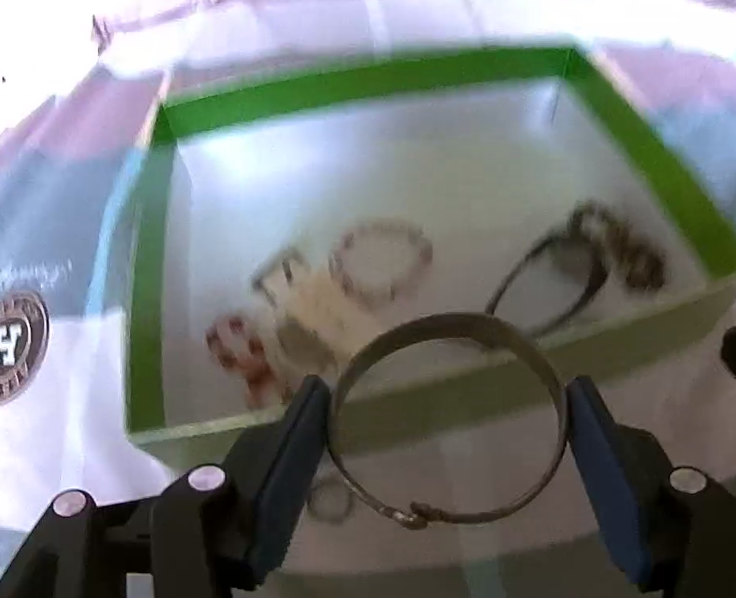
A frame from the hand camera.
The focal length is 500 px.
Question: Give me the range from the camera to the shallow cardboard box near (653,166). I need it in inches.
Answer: 9.2

